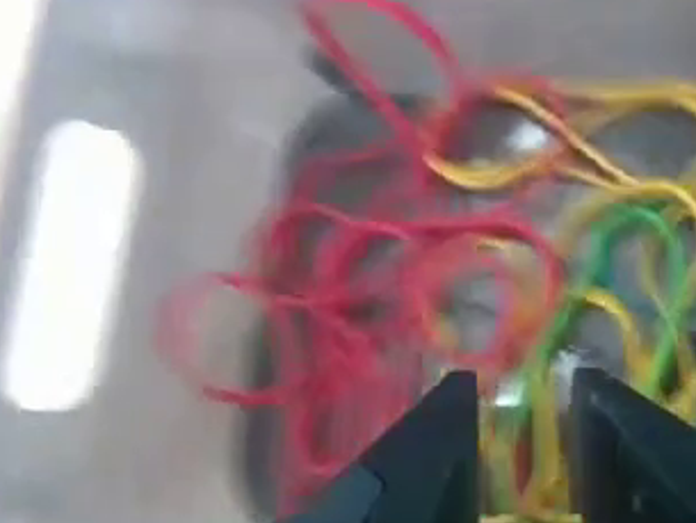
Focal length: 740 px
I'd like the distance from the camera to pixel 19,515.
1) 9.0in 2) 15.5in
1)
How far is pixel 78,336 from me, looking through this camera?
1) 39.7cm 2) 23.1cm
2)
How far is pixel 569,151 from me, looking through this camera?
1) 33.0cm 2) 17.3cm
2)
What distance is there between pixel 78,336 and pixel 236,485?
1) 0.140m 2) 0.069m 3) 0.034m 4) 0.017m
2)
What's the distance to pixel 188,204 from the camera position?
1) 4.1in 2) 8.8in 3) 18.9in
2)
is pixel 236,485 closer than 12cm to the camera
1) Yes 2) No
2)
